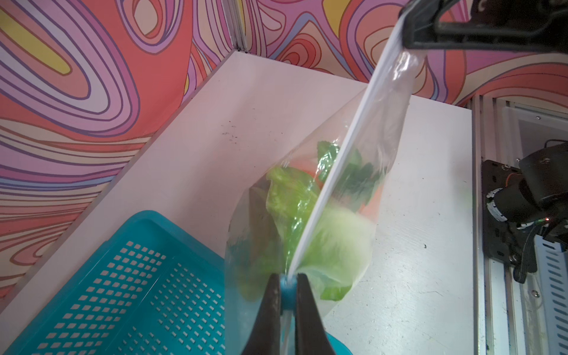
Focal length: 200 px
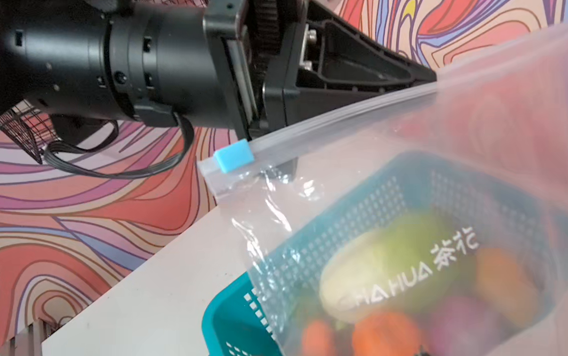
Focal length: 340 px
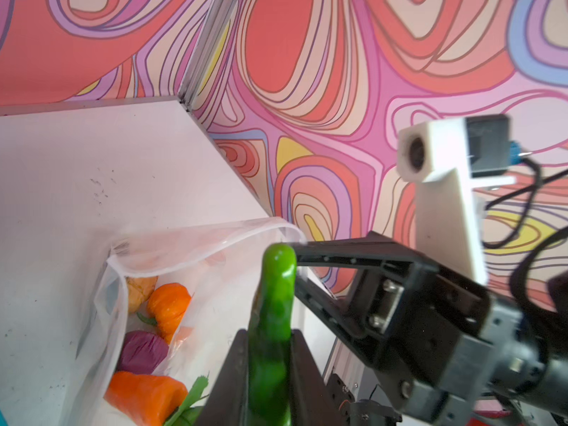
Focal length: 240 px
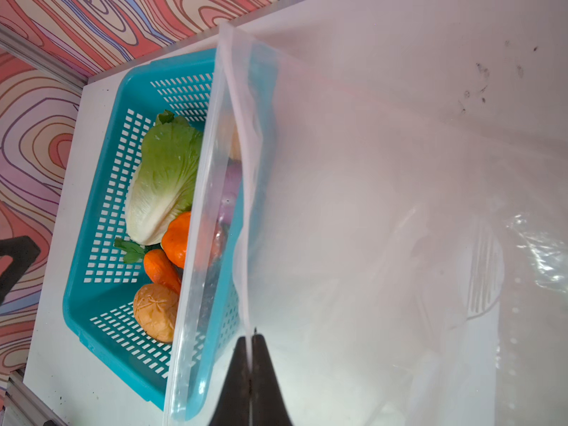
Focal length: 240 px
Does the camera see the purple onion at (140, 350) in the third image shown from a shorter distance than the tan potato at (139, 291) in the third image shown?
yes

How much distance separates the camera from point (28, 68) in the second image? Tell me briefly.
17.5 cm or so.

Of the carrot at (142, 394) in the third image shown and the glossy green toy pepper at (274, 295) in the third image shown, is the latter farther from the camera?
no

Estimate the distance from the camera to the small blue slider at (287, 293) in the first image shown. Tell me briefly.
The depth is 8.2 cm.

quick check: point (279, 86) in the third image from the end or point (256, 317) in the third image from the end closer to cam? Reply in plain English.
Point (279, 86) in the third image from the end, by the look of it.

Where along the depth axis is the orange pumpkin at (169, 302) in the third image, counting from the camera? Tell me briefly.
About 31.9 cm.

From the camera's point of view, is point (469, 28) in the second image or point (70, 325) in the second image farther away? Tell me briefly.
Looks like point (70, 325) in the second image.

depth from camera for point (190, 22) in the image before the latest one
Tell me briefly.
Approximately 53.1 cm.

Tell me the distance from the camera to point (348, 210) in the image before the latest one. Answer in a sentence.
Point (348, 210) in the image before the latest one sits about 59.3 cm away.

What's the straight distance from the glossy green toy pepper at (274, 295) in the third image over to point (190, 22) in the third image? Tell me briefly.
About 66.5 cm.

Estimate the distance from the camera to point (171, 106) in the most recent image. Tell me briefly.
Estimated at 36.4 cm.

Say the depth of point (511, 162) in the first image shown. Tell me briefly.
Estimated at 42.2 cm.

